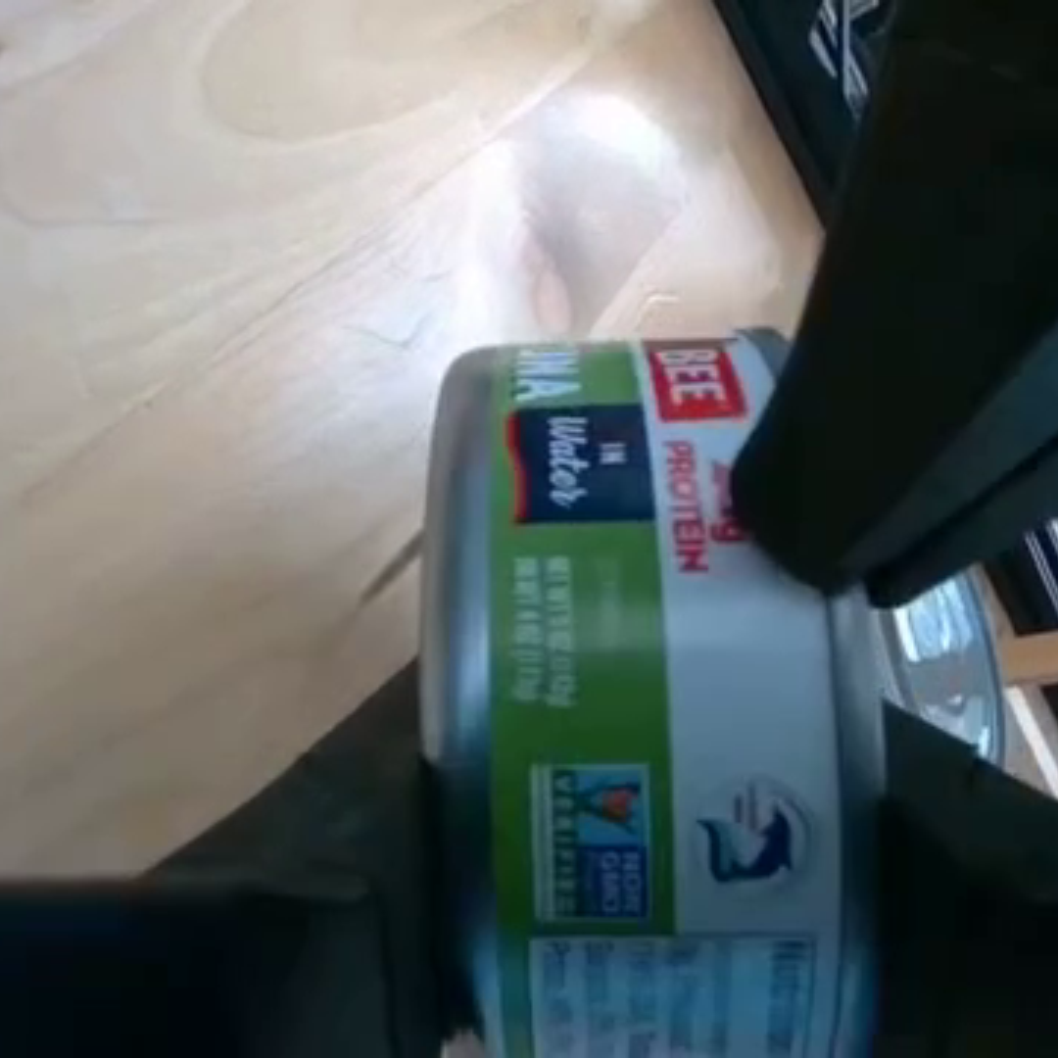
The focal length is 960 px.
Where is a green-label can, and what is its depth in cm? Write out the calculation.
Pixel: (650, 677)
Opposite edges: (424, 696), (880, 696)
Apparent span = 880 − 424 = 456 px
True span ≈ 3.3 cm
Depth = focal length × true span ÷ apparent span = 960 × 3.3 ÷ 456 = 6.9 cm
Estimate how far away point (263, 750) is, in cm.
9.7
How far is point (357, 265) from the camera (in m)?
0.13
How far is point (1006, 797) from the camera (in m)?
0.07
